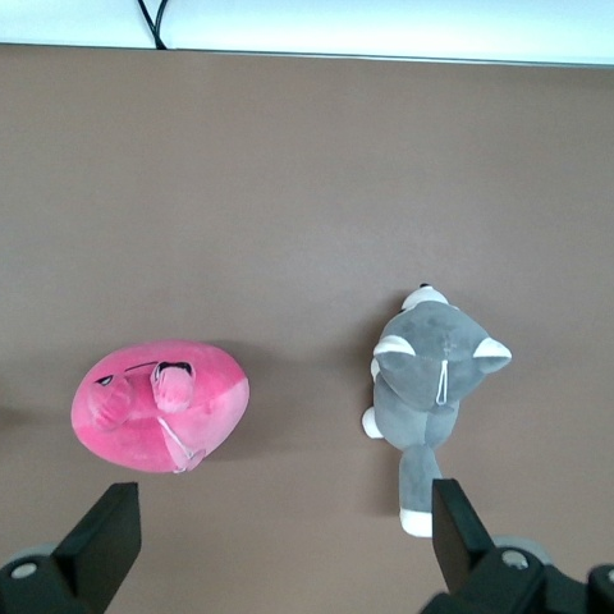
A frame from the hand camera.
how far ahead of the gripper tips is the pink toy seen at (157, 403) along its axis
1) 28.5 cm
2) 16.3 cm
1
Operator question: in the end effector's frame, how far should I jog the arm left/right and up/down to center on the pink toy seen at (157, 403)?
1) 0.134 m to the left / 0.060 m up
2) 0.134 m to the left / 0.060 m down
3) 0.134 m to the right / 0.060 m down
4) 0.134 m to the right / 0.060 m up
2
